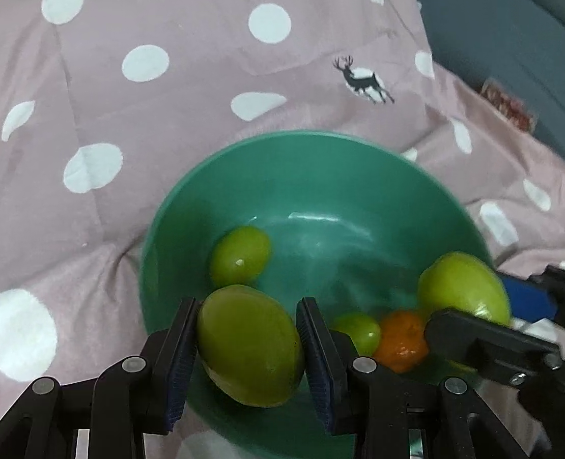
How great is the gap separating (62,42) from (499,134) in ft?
2.387

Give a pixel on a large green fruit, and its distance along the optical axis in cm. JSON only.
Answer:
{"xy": [252, 335], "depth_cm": 9.1}

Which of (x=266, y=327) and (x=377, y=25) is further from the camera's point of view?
(x=377, y=25)

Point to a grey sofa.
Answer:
(532, 19)

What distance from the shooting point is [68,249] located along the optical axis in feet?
0.702

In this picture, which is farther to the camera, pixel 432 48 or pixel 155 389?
pixel 432 48

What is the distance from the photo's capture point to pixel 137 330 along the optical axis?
170 mm

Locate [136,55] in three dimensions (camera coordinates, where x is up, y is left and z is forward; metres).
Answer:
(0.249, 0.201, 0.361)

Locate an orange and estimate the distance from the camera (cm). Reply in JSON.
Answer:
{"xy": [402, 340], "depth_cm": 17.7}

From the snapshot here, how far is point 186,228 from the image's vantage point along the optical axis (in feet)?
0.605

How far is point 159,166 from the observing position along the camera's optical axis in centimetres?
28.1

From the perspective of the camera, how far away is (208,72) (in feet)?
1.254

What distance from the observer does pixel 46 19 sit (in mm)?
276

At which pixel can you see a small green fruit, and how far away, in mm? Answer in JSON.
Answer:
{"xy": [239, 256], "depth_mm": 204}

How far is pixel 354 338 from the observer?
17.0cm

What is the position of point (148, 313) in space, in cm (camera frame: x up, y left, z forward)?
(-3.8, 5.9, 12.7)

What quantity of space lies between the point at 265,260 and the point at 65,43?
421 millimetres

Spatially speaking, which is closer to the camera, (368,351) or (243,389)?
(243,389)

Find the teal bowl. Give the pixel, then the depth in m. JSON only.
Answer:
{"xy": [303, 139], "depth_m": 0.215}

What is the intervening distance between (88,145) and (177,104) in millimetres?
117

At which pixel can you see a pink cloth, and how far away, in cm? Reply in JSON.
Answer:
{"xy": [150, 4], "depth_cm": 35.1}

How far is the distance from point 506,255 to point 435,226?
15.3 centimetres

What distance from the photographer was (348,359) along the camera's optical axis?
0.276ft
